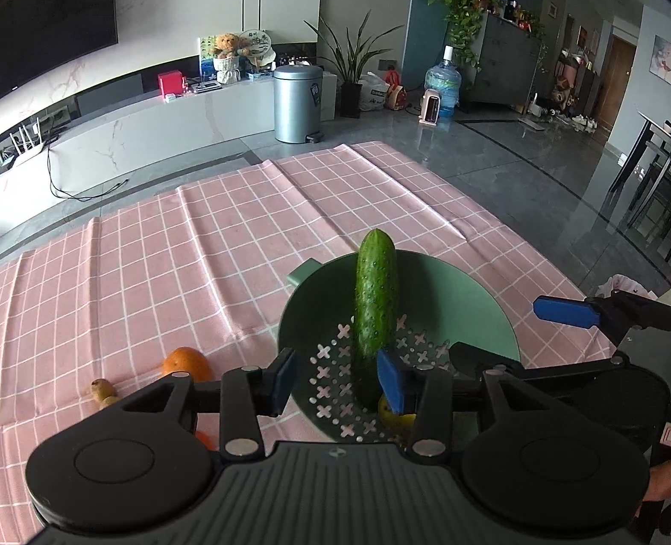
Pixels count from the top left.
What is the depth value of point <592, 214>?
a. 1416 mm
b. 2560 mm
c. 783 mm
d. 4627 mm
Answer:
a
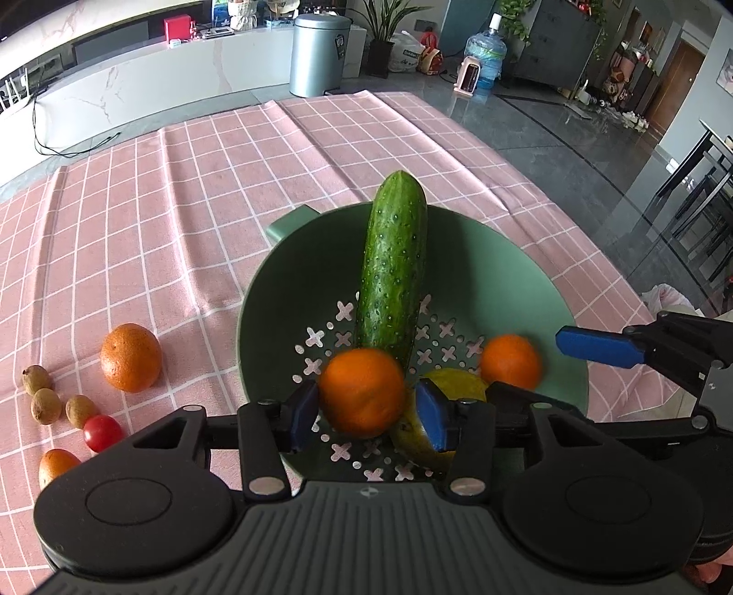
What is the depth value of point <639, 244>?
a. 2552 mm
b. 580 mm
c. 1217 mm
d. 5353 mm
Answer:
c
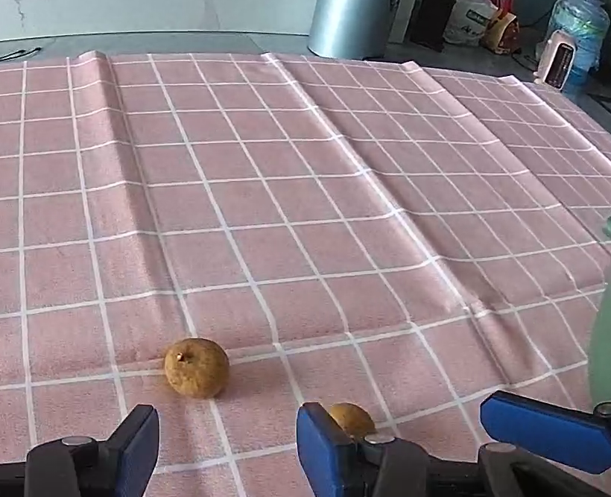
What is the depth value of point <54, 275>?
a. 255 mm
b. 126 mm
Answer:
a
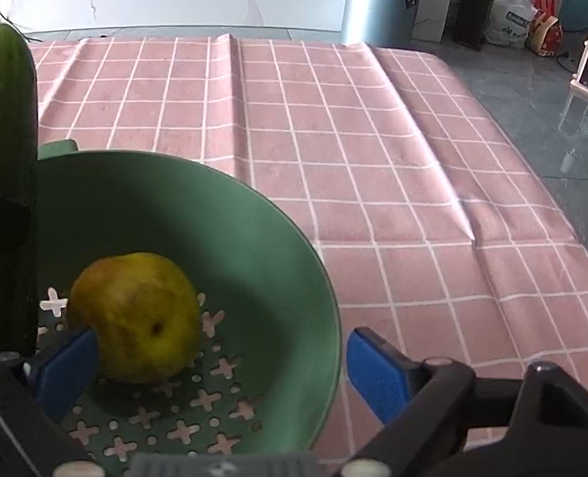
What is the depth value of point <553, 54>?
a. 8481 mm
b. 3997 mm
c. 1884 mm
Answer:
c
